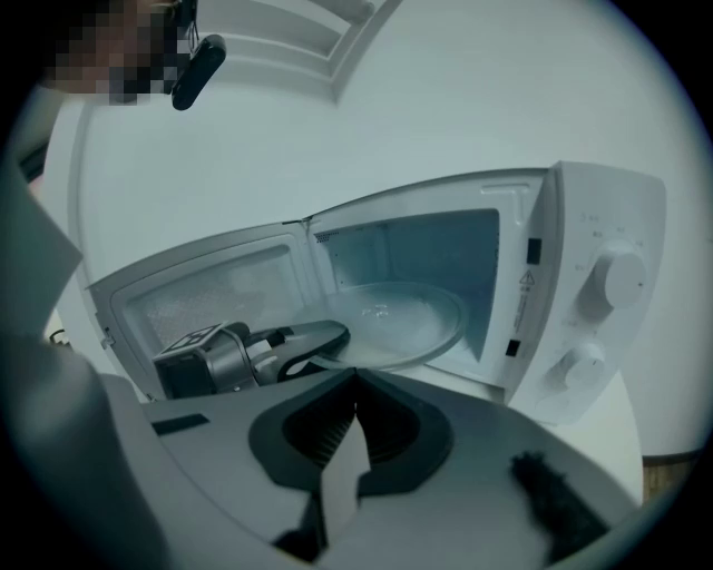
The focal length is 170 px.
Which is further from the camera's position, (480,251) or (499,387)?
(480,251)

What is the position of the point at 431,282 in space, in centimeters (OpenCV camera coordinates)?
(20.0, -1.0, 43.7)

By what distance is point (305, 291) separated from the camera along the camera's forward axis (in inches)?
12.08

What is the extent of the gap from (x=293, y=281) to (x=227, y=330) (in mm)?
177

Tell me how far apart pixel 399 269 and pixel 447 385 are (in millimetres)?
354

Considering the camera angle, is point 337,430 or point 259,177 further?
point 259,177

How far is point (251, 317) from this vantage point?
242mm

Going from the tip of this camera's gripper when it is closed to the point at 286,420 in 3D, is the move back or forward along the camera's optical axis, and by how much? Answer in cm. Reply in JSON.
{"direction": "back", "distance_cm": 5.5}

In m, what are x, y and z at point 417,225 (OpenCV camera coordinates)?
(0.152, -0.158, 0.409)

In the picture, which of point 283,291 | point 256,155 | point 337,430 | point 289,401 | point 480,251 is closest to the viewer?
point 289,401

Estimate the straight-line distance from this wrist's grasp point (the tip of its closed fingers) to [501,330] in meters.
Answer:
0.159

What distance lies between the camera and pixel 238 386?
0.096 metres

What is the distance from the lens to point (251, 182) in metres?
0.396

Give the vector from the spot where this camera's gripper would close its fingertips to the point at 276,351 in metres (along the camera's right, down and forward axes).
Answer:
(-0.065, 0.004, 0.027)

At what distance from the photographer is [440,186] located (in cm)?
13.5

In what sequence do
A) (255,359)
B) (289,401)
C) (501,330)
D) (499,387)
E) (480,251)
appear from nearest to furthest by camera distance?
(289,401), (255,359), (501,330), (499,387), (480,251)

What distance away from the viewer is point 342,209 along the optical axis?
22.6cm

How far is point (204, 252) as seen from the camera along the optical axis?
174 millimetres

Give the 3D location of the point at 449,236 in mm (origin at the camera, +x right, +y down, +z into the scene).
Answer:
(216, -118, 362)

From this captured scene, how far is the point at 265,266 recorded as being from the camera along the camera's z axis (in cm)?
25.2

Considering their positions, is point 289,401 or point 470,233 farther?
point 470,233

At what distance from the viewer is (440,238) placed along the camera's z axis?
38.1 centimetres

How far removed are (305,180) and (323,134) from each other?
0.580 ft

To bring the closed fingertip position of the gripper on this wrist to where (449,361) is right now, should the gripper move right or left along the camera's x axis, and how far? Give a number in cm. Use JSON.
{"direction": "right", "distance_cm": 12.8}

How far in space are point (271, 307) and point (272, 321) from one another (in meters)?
0.024

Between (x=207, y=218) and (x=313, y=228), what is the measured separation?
327mm

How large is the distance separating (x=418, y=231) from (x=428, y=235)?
0.030m
